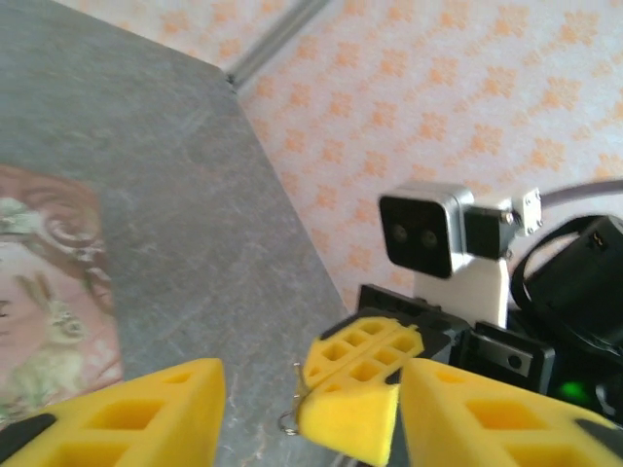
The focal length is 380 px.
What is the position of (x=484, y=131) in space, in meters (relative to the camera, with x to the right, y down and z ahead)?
(0.302, -0.175, 0.647)

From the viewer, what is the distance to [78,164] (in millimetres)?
410

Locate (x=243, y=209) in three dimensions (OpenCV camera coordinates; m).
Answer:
(-0.100, -0.039, 0.609)

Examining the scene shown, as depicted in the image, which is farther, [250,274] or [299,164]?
[299,164]

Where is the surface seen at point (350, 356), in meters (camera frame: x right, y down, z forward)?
(0.019, 0.053, 0.166)

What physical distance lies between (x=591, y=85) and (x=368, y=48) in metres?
0.371

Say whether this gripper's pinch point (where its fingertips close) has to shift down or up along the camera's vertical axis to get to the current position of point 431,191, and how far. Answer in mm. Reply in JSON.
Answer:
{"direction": "up", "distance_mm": 55}

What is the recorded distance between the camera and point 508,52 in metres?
0.618

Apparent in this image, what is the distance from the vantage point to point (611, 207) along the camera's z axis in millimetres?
537

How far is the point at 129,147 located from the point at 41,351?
12.62 inches

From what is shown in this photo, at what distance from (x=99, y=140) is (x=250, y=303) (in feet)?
0.895

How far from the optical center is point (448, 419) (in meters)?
0.064

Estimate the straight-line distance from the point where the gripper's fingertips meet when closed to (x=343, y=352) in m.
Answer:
0.083

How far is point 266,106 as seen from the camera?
2.783 ft

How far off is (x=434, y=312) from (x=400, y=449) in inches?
2.66

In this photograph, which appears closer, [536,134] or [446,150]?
[536,134]

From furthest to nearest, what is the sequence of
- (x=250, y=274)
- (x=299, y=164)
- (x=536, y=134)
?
1. (x=299, y=164)
2. (x=536, y=134)
3. (x=250, y=274)

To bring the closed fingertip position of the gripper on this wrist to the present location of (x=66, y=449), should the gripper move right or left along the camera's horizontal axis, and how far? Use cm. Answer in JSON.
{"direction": "left", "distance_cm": 3.8}

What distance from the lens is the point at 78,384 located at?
23.1 cm

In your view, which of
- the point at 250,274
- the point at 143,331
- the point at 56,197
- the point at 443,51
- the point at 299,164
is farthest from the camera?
the point at 299,164

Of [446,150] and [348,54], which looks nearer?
[446,150]

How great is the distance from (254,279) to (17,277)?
0.332 m

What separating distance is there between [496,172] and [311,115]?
0.378 m

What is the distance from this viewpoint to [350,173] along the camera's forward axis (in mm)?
770

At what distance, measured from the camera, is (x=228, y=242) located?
21.32 inches

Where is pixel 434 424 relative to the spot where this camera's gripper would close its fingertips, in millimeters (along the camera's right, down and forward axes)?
(23, 1, -23)

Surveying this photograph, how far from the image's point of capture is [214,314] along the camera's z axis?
45.8 cm
